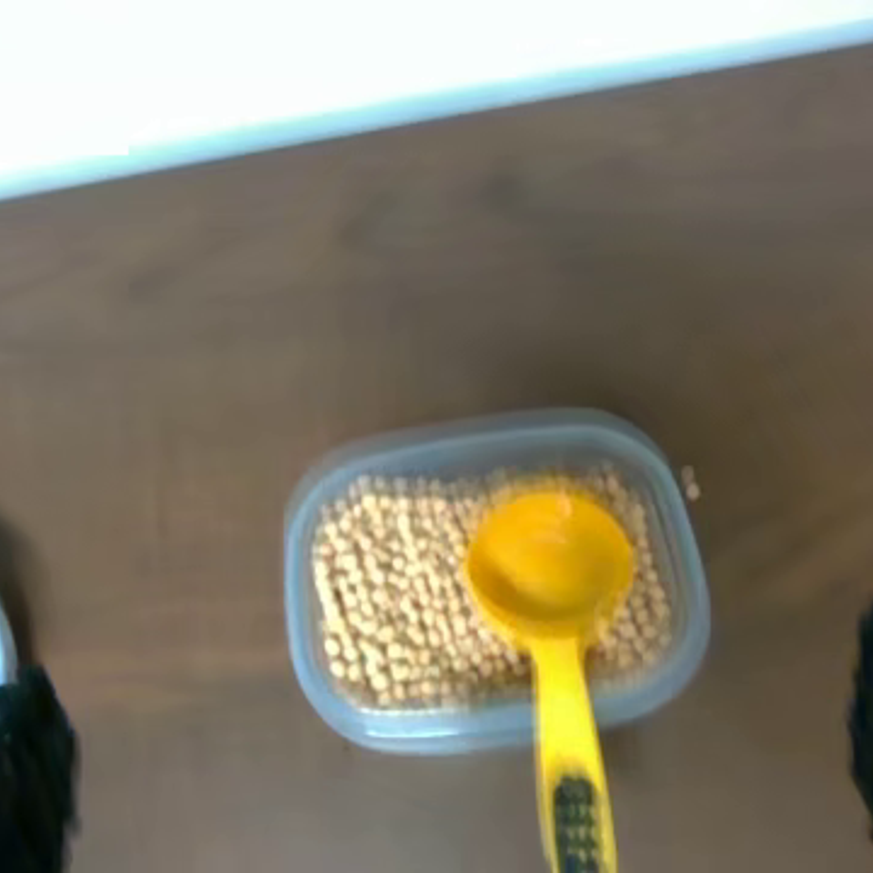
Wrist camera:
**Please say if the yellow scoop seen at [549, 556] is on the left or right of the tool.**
The yellow scoop seen at [549, 556] is positioned to the gripper's right.

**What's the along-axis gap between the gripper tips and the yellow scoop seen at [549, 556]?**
The fingertips would come level with the yellow scoop seen at [549, 556] after a forward move of 20.1 cm.

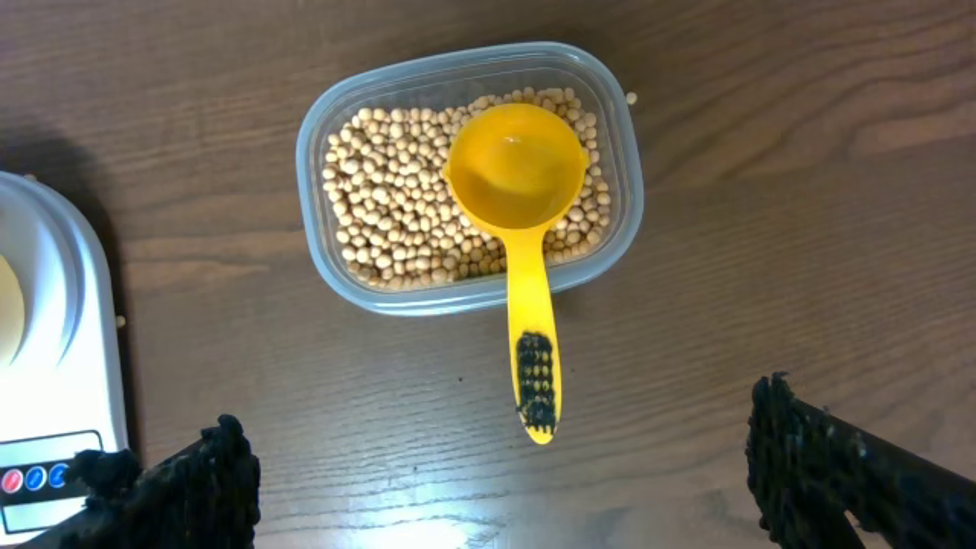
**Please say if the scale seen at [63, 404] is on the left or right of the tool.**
The scale is positioned to the gripper's left.

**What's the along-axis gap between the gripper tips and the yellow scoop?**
The fingertips would come level with the yellow scoop after a forward move of 17.8 cm.

